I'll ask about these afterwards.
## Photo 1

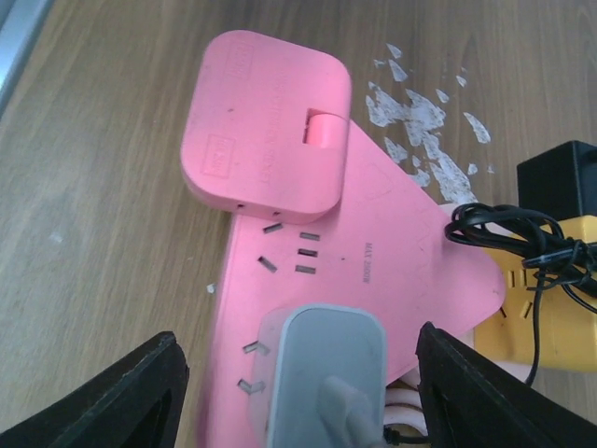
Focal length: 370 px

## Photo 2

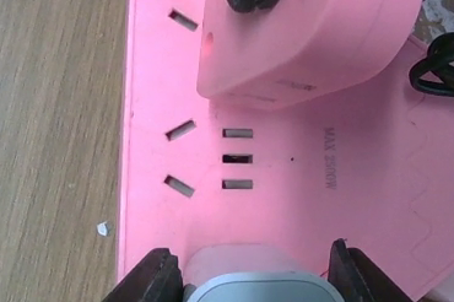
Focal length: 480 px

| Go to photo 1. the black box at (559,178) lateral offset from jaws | right: 12.9 centimeters |
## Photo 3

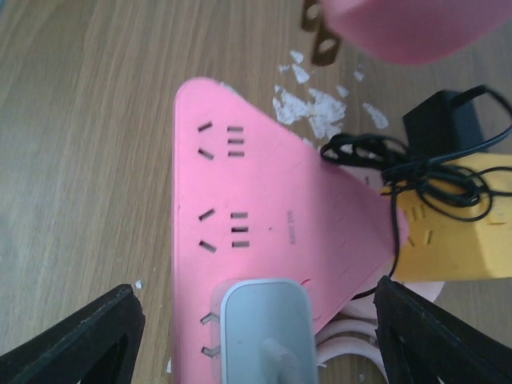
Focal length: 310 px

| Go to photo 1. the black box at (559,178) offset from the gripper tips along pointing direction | 10.0 centimeters |
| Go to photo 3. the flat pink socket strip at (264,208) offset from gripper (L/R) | right: 0.3 centimeters |
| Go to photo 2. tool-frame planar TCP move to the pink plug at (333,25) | right: 1.1 centimeters, up: 5.2 centimeters |
